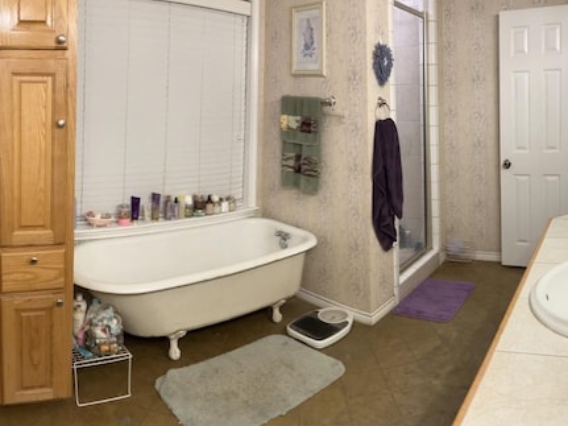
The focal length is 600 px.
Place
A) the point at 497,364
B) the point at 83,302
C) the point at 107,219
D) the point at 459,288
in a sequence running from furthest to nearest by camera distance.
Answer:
the point at 459,288
the point at 107,219
the point at 83,302
the point at 497,364

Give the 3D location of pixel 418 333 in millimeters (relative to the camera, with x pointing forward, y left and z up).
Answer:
(3594, -797, -713)

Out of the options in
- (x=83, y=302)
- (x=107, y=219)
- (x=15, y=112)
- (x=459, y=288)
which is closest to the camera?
(x=15, y=112)

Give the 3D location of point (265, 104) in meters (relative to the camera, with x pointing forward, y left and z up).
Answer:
(4.29, 0.13, 0.77)

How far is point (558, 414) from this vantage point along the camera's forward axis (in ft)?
5.11

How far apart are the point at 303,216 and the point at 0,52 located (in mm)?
2230

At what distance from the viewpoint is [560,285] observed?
2.38 meters

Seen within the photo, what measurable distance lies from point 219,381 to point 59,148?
1.31 m

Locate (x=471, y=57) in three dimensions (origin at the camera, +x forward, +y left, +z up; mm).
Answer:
(5095, -1558, 1296)

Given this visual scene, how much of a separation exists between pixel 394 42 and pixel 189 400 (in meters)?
2.77

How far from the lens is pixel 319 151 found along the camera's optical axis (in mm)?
3897

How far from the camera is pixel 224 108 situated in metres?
4.18

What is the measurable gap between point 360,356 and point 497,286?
5.63ft

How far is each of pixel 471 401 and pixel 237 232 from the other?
8.77 feet

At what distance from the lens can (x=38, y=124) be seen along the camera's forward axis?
2.44 meters

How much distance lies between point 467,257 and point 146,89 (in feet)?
10.0

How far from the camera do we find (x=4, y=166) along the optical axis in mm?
2405

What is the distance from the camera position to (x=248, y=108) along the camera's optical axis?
4278 mm

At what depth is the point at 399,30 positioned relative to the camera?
4.39 metres

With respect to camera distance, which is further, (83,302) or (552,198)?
(552,198)

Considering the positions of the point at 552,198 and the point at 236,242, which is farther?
the point at 552,198

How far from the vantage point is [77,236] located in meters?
3.41

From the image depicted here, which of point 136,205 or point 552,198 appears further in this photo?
point 552,198
